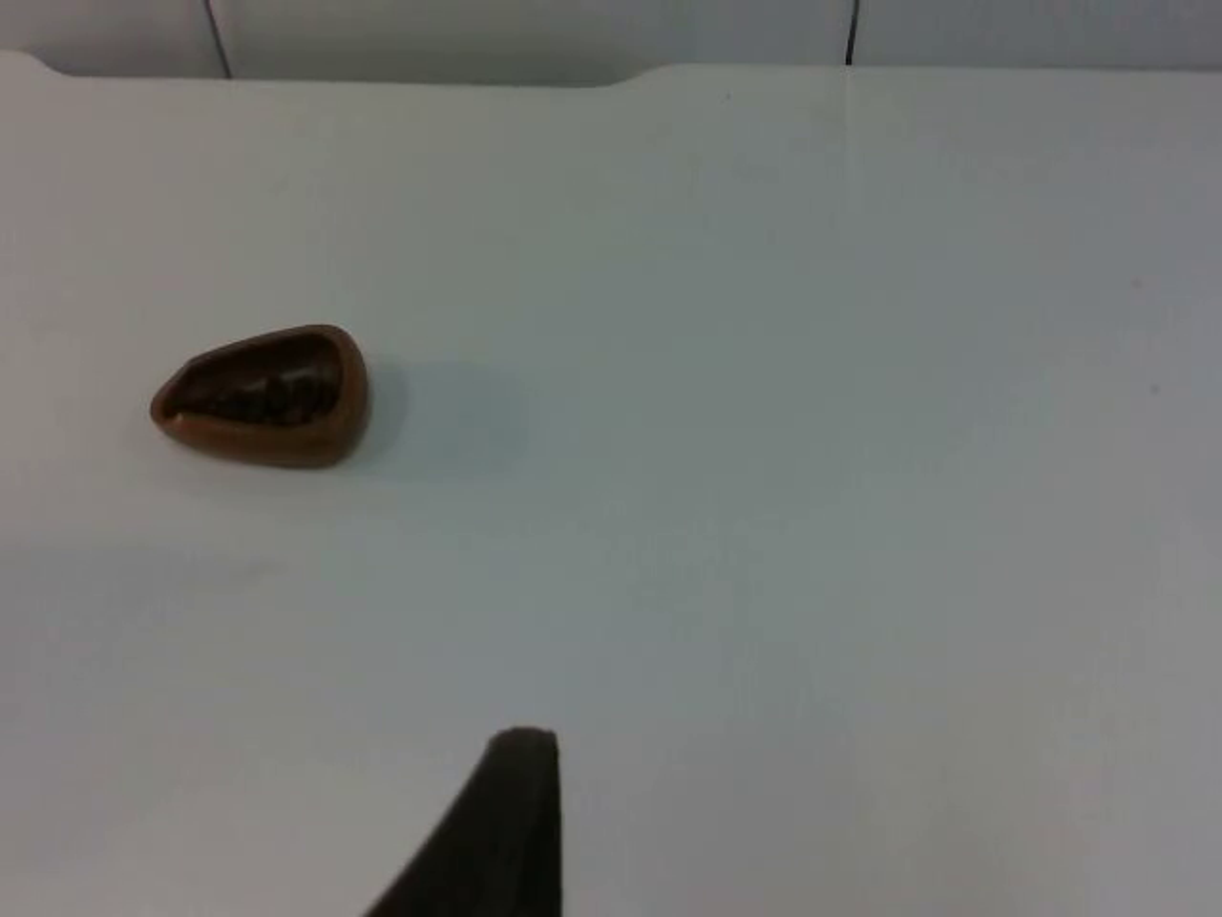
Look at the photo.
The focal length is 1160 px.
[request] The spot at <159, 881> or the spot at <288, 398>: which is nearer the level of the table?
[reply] spot at <159, 881>
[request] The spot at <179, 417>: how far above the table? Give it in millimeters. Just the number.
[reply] 23
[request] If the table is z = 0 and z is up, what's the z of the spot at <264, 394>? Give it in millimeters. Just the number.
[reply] 21
